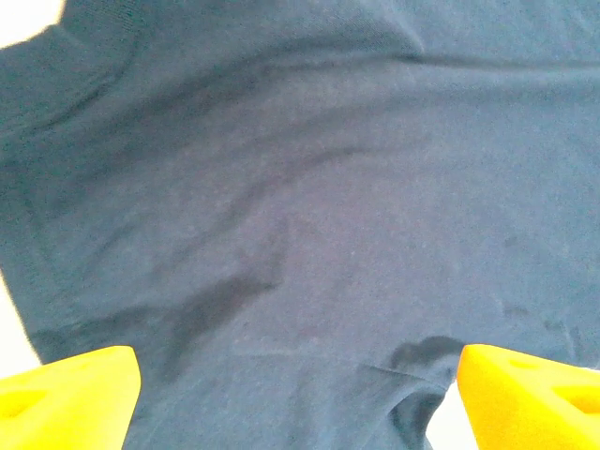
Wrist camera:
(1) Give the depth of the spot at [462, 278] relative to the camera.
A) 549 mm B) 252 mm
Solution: B
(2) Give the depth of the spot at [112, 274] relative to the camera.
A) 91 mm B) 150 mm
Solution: B
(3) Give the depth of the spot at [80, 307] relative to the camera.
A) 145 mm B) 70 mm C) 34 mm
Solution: A
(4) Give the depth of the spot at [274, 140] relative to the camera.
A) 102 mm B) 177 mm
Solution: B
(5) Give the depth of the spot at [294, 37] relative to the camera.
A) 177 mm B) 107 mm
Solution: A
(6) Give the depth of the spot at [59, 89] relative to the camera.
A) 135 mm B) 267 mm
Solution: A
